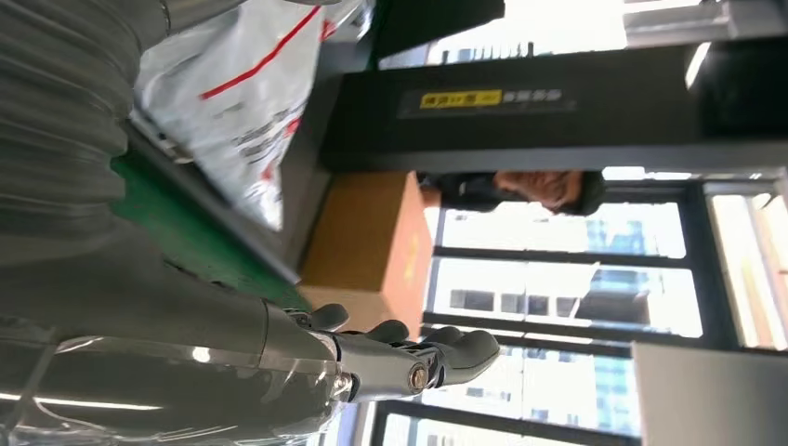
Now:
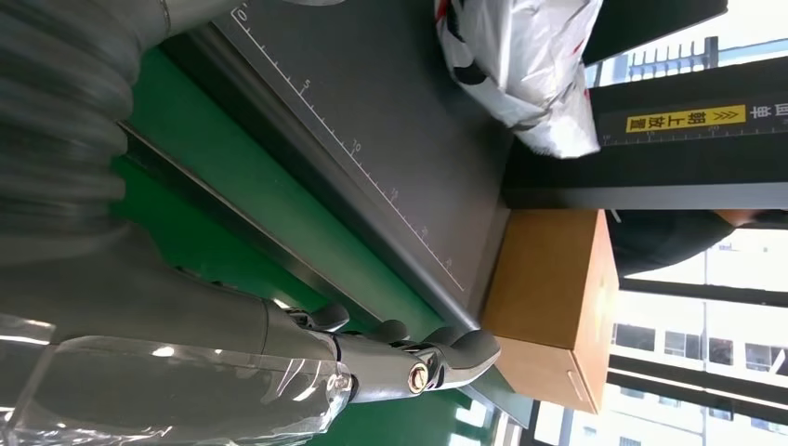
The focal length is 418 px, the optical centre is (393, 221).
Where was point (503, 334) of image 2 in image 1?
[324, 283]
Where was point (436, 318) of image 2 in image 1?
[256, 271]
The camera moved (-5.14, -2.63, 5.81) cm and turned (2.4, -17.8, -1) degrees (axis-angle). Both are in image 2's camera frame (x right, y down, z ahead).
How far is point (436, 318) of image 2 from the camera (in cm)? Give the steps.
Match in image 1: (256, 271)
Lens distortion: small
With the camera's turn undone = (256, 271) rotated by (-2.4, 17.8, 1) degrees = (389, 285)
Shift in x = 389 - 436 = -47 px
Pixels from centre = 389 - 393 = -4 px
Depth = (focal length * move right - pixels from centre * move ahead) / shift = (418 * (-5.14) - (-4) * 5.81) / (-47) = (-2148.52 - (-23.24)) / (-47) = -2125.28 / (-47) = 45.2 cm
